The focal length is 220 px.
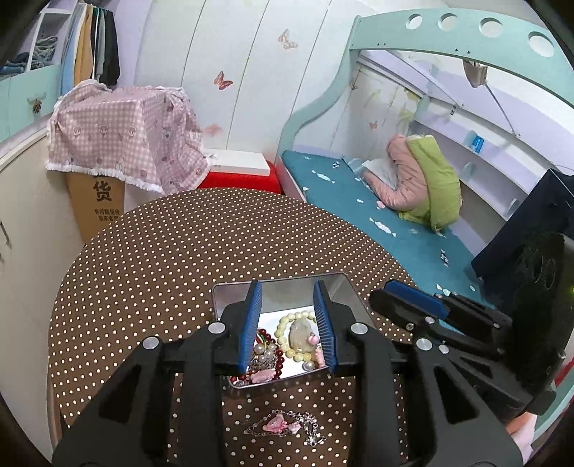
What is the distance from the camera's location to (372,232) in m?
1.015

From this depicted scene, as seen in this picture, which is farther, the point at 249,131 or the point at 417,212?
the point at 249,131

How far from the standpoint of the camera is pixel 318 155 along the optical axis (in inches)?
65.60

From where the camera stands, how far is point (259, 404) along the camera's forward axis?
16.1cm

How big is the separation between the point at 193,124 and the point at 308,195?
0.768m

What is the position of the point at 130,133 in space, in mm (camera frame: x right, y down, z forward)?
(-571, -356, 592)

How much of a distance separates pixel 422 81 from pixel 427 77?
1.673ft

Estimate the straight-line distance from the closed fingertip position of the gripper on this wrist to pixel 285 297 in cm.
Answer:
10.7

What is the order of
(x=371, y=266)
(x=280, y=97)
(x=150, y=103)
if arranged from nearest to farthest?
(x=371, y=266) < (x=150, y=103) < (x=280, y=97)

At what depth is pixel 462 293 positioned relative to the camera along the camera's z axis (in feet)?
2.665

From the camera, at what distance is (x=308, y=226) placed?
0.409 metres

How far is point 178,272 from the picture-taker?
25.5 cm

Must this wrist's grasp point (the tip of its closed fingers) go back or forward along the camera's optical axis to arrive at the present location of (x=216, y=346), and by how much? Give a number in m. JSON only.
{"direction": "back", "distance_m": 0.062}

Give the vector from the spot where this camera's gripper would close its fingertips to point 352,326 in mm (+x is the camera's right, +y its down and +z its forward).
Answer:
(25, 2, -54)

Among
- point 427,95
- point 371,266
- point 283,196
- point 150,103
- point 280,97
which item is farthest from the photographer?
point 427,95

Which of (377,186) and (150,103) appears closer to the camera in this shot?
(150,103)

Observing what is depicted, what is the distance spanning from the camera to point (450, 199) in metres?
1.080

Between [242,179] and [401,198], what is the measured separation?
0.970 meters

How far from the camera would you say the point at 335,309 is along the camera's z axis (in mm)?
92

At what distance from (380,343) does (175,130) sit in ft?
4.080

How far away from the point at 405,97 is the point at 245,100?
53.00 inches

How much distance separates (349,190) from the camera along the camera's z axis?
1323mm

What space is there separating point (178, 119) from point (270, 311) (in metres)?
1.118

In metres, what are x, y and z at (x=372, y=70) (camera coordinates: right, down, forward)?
(0.659, -1.235, 1.268)

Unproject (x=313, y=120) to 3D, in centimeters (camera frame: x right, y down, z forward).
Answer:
(19.2, -81.7, 147.1)

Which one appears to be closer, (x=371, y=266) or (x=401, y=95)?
(x=371, y=266)

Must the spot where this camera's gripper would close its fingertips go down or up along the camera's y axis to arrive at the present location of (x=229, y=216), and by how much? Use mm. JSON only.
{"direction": "up", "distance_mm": 61}
